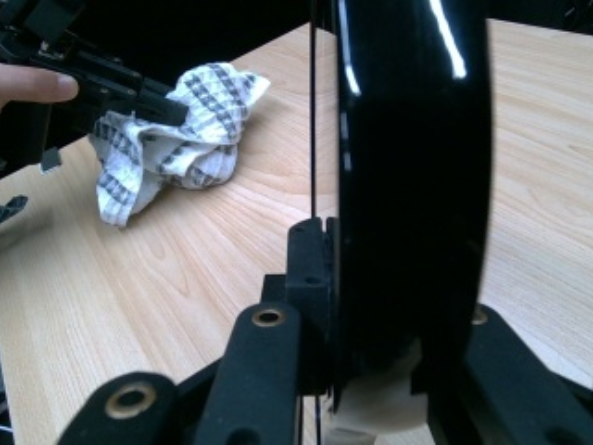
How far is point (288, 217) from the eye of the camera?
0.317m

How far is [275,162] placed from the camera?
372mm

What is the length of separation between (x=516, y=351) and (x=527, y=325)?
0.597 feet

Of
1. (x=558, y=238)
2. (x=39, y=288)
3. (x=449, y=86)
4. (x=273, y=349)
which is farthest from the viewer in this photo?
(x=39, y=288)

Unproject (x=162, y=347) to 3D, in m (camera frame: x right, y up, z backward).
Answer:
(-0.085, -0.080, -0.258)

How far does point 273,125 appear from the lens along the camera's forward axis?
1.371 feet

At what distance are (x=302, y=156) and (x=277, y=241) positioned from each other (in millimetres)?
103

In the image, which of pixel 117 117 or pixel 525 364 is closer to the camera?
pixel 525 364

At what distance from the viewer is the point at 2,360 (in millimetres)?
280

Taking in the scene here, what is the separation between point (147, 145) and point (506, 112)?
1.024 ft

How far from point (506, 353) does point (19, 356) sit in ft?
1.043

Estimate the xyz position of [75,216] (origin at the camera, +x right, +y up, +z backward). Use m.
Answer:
(-0.206, 0.006, -0.381)

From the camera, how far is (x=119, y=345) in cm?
26.7

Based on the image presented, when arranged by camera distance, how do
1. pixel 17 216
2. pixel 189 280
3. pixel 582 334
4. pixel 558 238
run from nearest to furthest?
1. pixel 582 334
2. pixel 558 238
3. pixel 189 280
4. pixel 17 216

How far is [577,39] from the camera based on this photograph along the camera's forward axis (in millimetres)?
410

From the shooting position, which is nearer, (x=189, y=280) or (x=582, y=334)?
(x=582, y=334)

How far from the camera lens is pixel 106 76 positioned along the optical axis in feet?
1.073

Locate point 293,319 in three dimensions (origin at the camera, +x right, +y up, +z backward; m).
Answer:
(0.000, -0.018, -0.073)

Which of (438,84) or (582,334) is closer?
(438,84)

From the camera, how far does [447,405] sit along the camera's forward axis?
0.213ft

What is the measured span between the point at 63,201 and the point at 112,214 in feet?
0.356

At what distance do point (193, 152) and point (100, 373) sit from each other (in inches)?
7.04

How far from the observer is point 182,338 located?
260 mm
